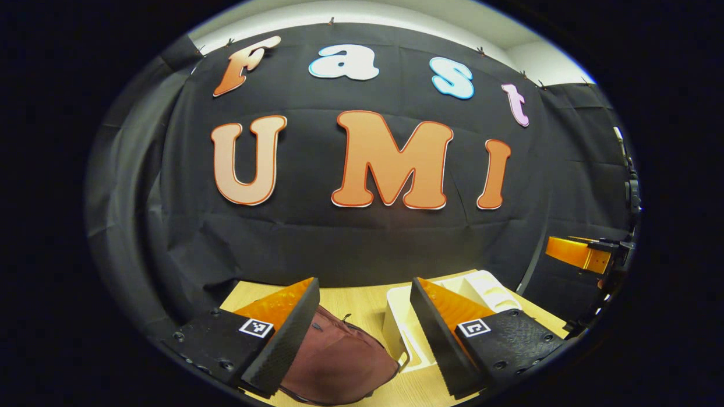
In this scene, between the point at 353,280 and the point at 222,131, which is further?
the point at 353,280

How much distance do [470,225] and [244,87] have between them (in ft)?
3.109

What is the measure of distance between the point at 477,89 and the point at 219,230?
1.059m

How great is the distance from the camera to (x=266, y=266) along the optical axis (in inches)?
22.11

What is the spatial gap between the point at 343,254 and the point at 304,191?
0.258m

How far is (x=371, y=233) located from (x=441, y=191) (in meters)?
0.261

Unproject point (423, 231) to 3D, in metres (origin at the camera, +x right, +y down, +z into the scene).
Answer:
(0.203, 0.104, 0.586)

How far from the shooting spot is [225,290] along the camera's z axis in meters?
0.501

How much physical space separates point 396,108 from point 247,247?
2.252 feet

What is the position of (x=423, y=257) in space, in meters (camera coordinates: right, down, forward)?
(0.224, 0.219, 0.623)

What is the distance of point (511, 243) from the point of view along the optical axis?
25.61 inches

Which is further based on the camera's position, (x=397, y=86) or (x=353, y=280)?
(x=353, y=280)

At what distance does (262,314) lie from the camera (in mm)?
83

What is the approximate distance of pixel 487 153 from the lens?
0.509m

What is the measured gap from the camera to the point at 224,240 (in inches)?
20.48

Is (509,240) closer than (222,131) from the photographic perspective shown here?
No

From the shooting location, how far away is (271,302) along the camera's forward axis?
3.92 inches

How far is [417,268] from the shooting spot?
2.090ft

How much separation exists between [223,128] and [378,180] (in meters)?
0.526

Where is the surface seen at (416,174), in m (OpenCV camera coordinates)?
(0.157, -0.096, 0.519)

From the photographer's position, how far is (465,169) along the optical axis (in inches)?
20.47
